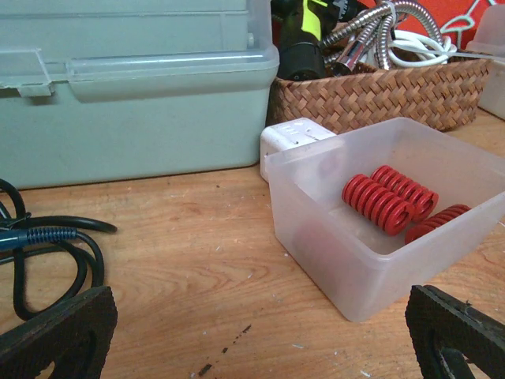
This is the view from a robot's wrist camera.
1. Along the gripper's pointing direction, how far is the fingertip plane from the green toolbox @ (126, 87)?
18 cm
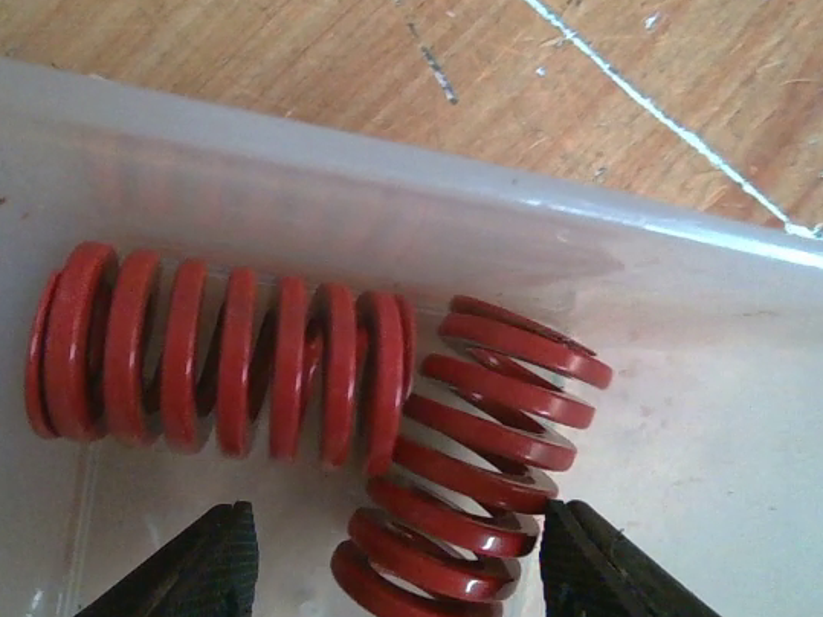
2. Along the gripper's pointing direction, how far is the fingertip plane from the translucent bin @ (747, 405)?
4 cm
